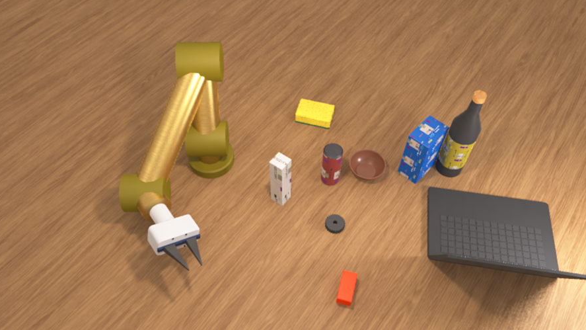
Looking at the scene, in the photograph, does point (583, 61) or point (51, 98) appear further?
point (583, 61)

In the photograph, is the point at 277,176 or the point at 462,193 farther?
the point at 462,193

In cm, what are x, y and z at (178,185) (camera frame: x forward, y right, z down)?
(141.9, -32.4, 5.8)

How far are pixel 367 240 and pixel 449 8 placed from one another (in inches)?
42.03

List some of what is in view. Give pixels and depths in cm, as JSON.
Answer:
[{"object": "block", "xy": [347, 288], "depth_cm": 121.4}, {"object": "laptop", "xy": [492, 233], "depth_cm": 132.6}, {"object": "can", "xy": [331, 164], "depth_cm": 133.8}, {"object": "gear", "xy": [336, 226], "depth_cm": 132.8}]

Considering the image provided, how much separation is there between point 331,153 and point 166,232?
465 millimetres

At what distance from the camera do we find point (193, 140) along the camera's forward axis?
1339 millimetres

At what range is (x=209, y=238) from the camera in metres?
1.321

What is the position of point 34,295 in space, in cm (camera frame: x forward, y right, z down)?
(122.4, -63.4, 32.0)

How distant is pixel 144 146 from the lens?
150.0cm

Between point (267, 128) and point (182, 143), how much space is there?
1.096 ft

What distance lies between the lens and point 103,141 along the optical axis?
4.949 ft

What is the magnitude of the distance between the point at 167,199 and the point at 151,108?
44.0 centimetres

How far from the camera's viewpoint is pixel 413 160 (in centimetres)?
136.9

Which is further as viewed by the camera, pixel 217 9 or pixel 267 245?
pixel 217 9

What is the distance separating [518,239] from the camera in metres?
1.316

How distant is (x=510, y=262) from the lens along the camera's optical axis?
1278mm

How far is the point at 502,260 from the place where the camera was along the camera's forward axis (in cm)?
128.0
